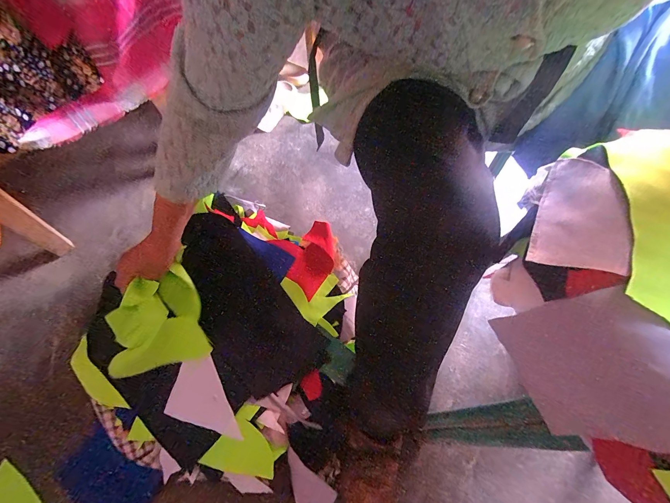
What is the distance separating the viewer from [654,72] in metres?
0.35

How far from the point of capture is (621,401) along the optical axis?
20.4cm

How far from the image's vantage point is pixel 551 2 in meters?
0.21

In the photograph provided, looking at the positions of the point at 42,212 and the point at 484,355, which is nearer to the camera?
the point at 484,355

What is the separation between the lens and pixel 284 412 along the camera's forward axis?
485 mm

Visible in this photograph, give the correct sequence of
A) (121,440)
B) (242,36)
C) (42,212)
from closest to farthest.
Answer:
(242,36)
(121,440)
(42,212)

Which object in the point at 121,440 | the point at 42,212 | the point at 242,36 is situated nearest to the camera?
the point at 242,36

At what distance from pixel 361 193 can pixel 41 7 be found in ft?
2.00

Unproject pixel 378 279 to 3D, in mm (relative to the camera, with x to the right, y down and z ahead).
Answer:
(55, 35, 391)

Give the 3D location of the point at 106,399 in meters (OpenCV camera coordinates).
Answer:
(-0.362, 0.235, 0.491)

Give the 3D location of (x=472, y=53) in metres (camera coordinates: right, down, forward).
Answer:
(0.115, -0.166, 0.260)

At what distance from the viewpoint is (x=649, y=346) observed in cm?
19.1

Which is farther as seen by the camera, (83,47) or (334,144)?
(334,144)

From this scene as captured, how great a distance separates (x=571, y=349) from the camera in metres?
0.23

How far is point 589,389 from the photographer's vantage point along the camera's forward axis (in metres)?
0.22

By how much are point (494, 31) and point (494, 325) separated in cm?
23.5

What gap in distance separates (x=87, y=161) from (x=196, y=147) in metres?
0.56

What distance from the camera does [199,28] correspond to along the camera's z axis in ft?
0.81

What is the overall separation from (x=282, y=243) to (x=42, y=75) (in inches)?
16.92

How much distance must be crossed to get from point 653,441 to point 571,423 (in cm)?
5.0

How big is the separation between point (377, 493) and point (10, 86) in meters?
0.79

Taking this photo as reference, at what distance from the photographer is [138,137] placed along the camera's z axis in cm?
80.5

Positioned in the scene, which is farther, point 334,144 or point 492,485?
point 334,144
